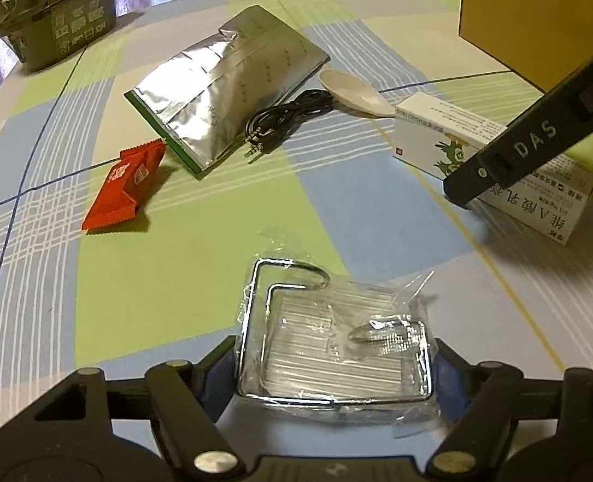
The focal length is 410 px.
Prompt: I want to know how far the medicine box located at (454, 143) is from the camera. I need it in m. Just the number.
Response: 0.215

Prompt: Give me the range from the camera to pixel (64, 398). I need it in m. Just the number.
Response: 0.080

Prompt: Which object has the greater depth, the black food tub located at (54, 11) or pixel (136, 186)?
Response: black food tub located at (54, 11)

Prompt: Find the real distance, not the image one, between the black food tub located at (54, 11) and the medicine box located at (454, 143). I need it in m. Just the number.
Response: 0.518

